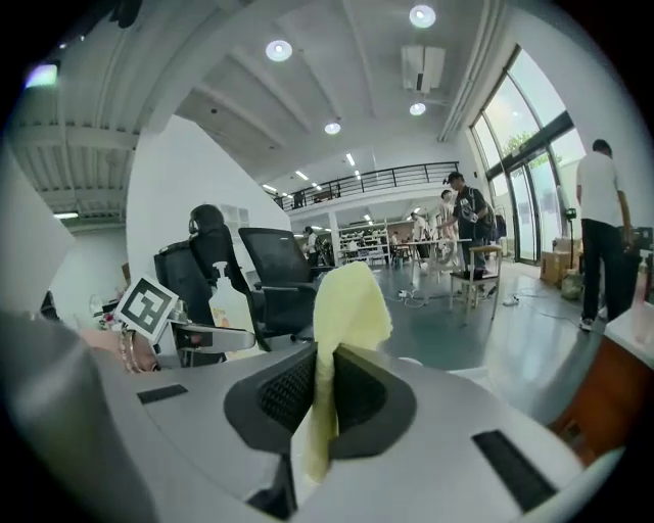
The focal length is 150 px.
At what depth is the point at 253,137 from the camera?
422.8cm

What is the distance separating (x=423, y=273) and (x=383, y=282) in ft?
3.399

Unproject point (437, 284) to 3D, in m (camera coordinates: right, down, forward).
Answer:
(1.843, 0.299, 2.239)

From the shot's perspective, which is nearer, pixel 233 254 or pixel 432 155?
pixel 233 254

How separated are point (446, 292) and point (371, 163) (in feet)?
17.255

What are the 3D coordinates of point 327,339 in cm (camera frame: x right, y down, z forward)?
(0.0, 5.0, 10.0)

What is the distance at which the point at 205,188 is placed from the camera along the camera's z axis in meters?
2.005

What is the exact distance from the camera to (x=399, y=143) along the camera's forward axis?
4.353 meters

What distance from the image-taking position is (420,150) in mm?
4224

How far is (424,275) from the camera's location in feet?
9.675

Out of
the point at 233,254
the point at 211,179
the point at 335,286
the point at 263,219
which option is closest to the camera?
the point at 335,286

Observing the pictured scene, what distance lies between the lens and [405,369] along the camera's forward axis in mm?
62

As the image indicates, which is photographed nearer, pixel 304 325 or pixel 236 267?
pixel 304 325

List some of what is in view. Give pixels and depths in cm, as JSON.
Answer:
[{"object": "yellow cloth", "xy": [347, 297], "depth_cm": 10.8}]

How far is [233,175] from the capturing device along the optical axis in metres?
2.643

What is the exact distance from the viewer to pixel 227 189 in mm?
2477

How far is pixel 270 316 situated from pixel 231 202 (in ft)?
9.081

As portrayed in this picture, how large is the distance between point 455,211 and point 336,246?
14.201ft
